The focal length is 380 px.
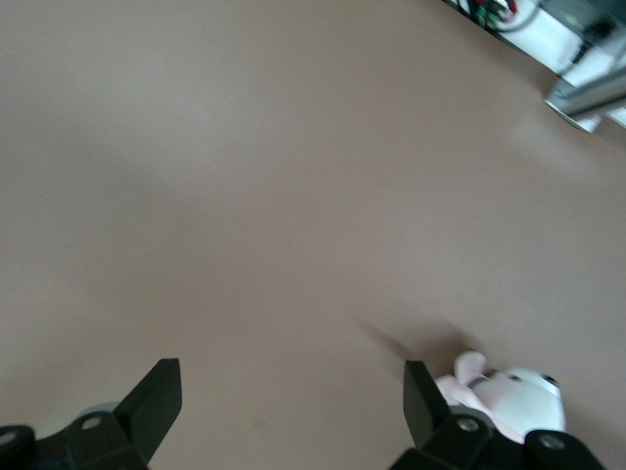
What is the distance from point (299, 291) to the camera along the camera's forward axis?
1.892ft

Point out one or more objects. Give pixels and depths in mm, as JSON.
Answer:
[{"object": "pale plush", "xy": [509, 398], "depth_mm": 436}]

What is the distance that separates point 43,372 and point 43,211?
25.2cm

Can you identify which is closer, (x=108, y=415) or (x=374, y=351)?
(x=108, y=415)

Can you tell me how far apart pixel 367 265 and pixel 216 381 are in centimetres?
29.4

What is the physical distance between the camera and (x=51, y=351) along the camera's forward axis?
0.583 m

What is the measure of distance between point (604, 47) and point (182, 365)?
75.2cm

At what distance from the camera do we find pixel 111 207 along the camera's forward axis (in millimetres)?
564

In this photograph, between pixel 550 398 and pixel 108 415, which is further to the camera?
pixel 550 398

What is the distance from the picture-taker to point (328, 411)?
1.944 ft

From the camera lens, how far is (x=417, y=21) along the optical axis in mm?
544

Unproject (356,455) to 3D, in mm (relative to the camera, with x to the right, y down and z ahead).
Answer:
(64, 344, 599)

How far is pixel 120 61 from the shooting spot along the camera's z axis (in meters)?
0.545

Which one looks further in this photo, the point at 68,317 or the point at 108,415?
the point at 68,317

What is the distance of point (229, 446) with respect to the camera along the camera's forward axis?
1.955ft

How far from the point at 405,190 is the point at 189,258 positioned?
340 millimetres

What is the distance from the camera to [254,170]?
560mm

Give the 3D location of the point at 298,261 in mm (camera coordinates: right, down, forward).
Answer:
(-26, 34, 573)
